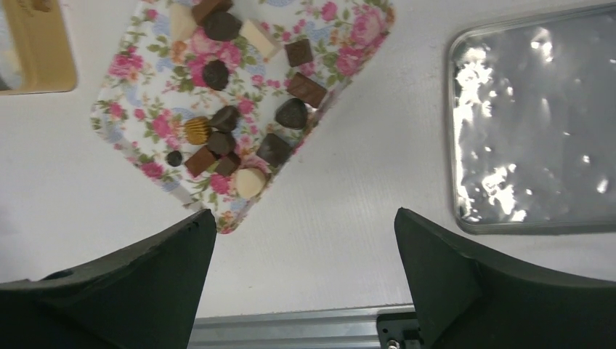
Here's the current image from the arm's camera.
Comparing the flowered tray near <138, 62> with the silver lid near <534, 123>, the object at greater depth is the flowered tray.
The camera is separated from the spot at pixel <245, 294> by 40.1 centimetres.
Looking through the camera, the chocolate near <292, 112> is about 30.1 centimetres away.
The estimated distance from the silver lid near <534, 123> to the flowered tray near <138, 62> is 39.5 centimetres.
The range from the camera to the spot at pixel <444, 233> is 10.7 centimetres.
